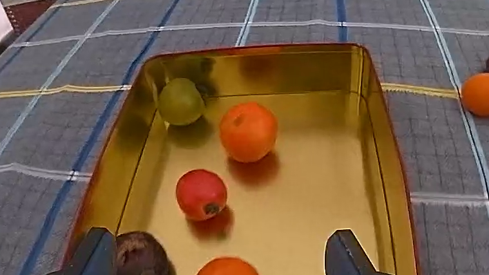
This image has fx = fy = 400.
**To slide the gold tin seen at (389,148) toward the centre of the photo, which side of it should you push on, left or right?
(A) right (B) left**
(A)

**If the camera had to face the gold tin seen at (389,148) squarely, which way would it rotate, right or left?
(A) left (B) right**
(B)

